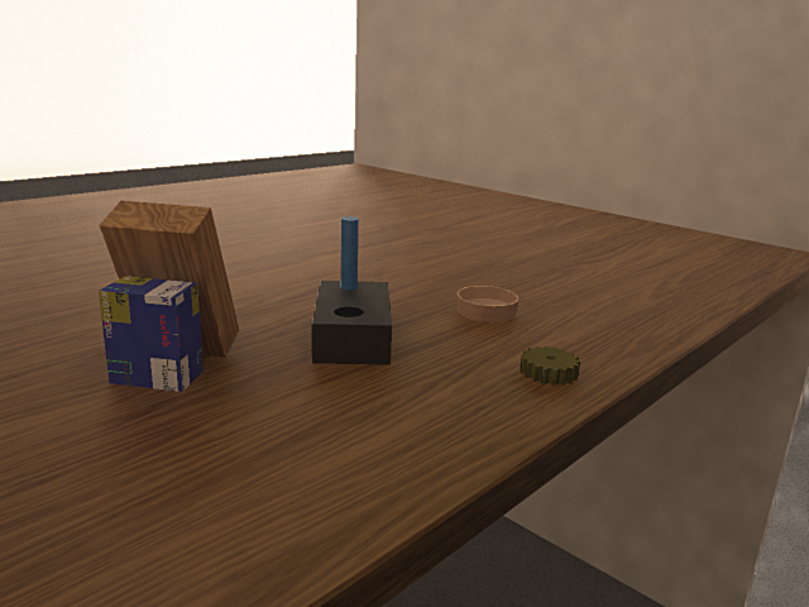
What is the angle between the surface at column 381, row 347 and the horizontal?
approximately 90 degrees

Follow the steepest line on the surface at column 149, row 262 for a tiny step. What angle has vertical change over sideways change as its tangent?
approximately 69 degrees

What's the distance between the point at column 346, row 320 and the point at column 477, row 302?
approximately 17.6 centimeters

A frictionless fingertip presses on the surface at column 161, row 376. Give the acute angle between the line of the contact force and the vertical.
approximately 90 degrees

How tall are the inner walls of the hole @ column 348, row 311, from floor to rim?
approximately 0.7 centimeters

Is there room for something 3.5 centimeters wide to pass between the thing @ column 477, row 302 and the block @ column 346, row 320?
yes

